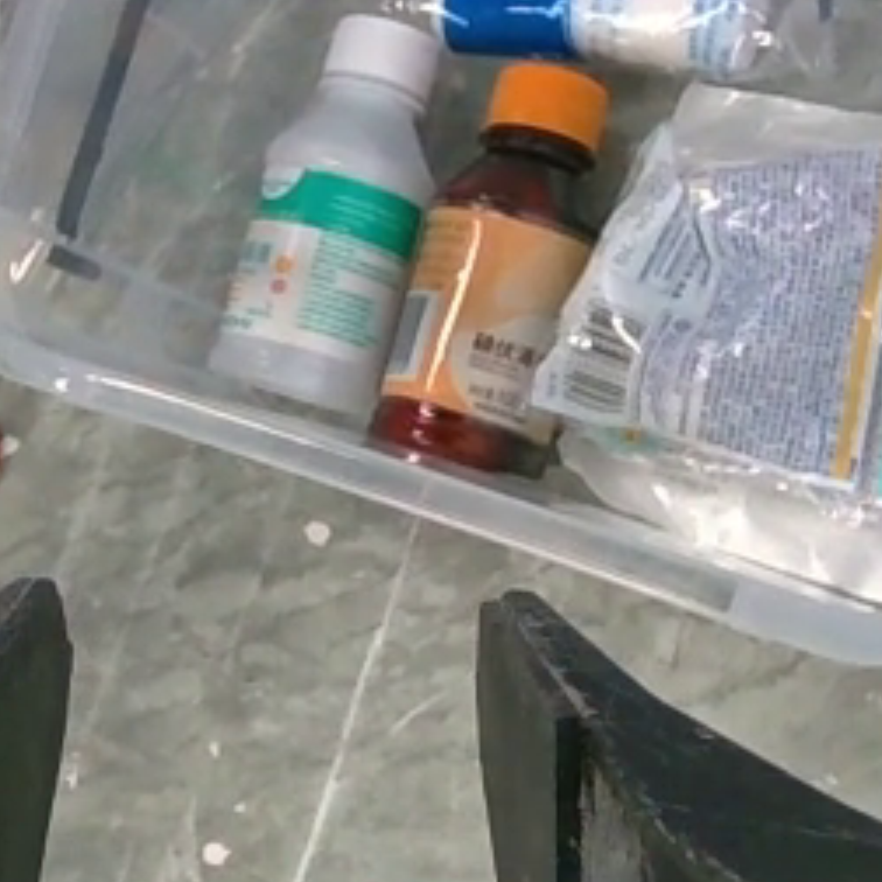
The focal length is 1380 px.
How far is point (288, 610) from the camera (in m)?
0.385
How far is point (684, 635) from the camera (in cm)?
33.9
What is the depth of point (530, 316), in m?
0.324
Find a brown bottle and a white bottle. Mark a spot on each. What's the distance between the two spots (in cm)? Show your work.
Brown bottle: pixel (502, 257), depth: about 32.4 cm
White bottle: pixel (309, 320), depth: about 34.3 cm
Gap across the image: about 4.7 cm
Depth gap = 34.3 - 32.4 = 1.9 cm
Total distance = sqrt(gap across the image^2 + depth gap^2) = sqrt(4.7^2 + 1.9^2) = 5.1 cm
